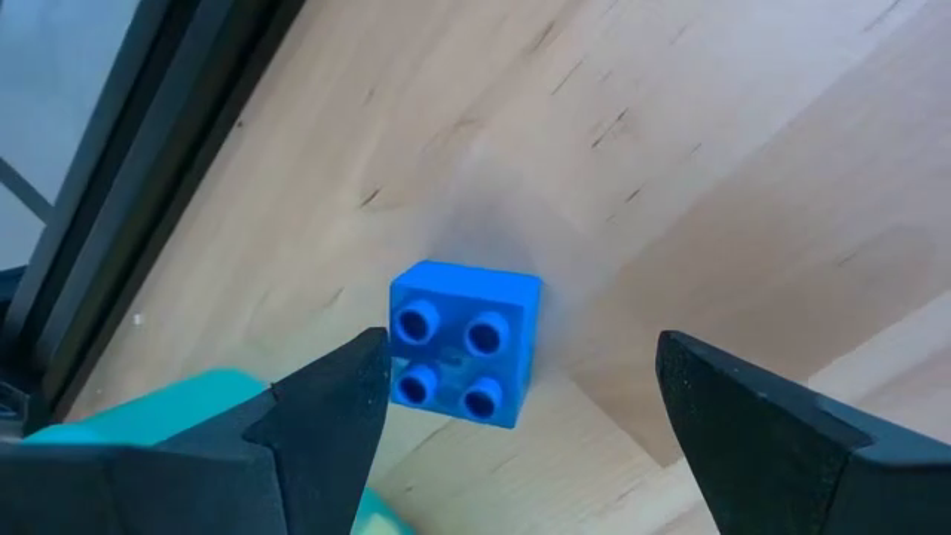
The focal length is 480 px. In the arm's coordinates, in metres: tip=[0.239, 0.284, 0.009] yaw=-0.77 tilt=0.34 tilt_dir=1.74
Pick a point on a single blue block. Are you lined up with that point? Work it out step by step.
Single blue block: at (462, 361)
Spot straight below the gripper: (524, 356)
Gap right in the picture ≈ -0.012 m
Gap up in the picture ≈ 0.001 m
Picture right, in the arm's axes = (cos(yaw), sin(yaw)) = (cos(-0.77), sin(-0.77)) = (0.718, -0.696)
Picture up, in the arm's axes = (-sin(yaw), cos(yaw)) = (0.696, 0.718)
Move = gap right * picture right + gap up * picture up = -0.012 * (0.718, -0.696) + 0.001 * (0.696, 0.718) = (-0.008, 0.009) m
Target = tip + move = (0.239, 0.284) + (-0.008, 0.009) = (0.231, 0.293) m
Length of the move = sqrt((-0.008)^2 + 0.009^2) = 0.012 m
Lined up (within 0.02 m)? 0.012 < 0.02, so yes
